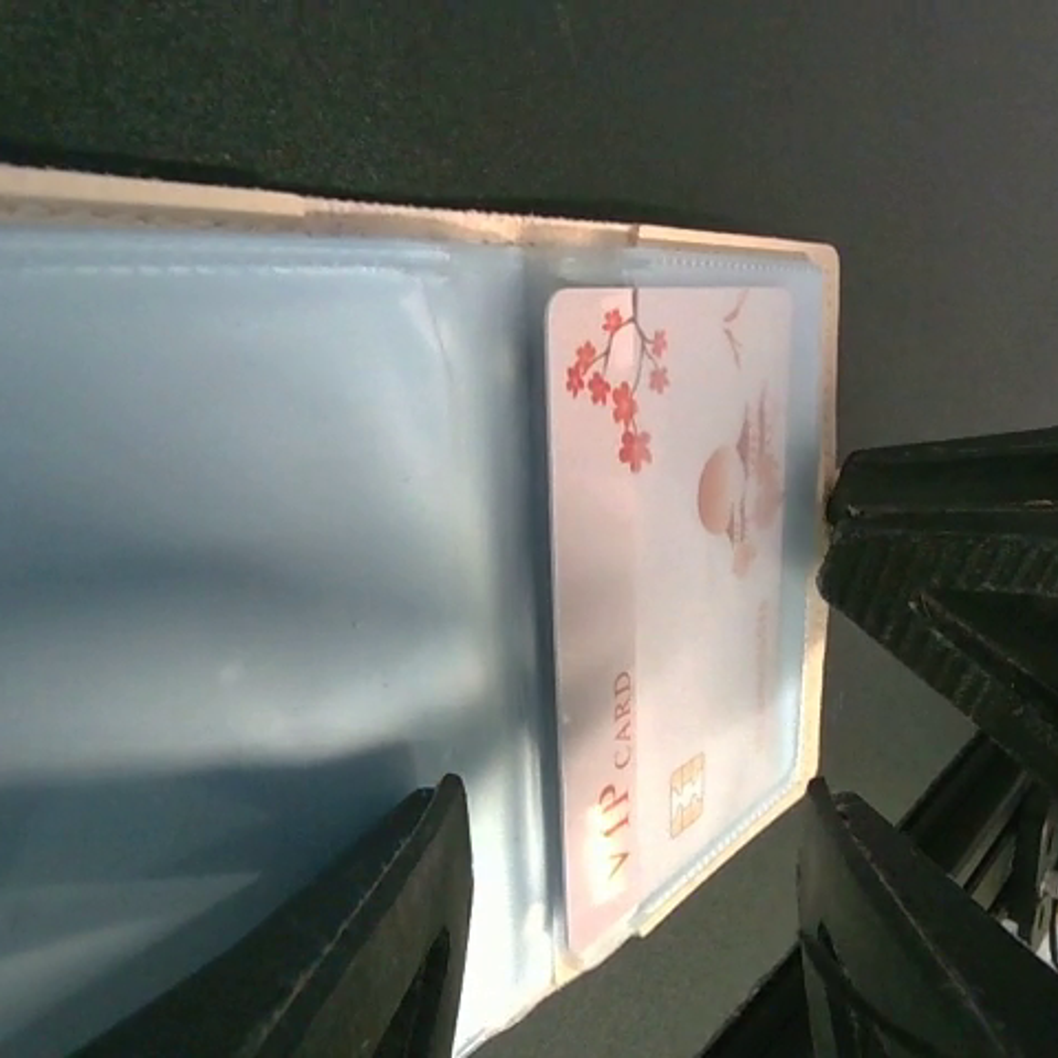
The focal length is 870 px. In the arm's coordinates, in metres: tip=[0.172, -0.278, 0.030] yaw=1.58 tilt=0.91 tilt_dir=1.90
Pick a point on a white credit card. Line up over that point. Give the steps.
White credit card: pixel (668, 380)
Where the gripper would land: (518, 782)
Gap right in the picture ≈ 0.025 m
Gap up in the picture ≈ 0.049 m
Picture right, in the arm's axes = (cos(yaw), sin(yaw)) = (cos(1.58), sin(1.58)) = (-0.009, 1.000)
Picture up, in the arm's axes = (-sin(yaw), cos(yaw)) = (-1.000, -0.009)
Move = gap right × picture right + gap up × picture up = 0.025 × (-0.009, 1.000) + 0.049 × (-1.000, -0.009) = (-0.049, 0.025) m
Target = tip + move = (0.172, -0.278) + (-0.049, 0.025) = (0.123, -0.253) m
Length of the move = √((-0.049)² + 0.025²) = 0.055 m
Lined up to begin with (within 0.02 m)? 0.055 ≥ 0.02, so no
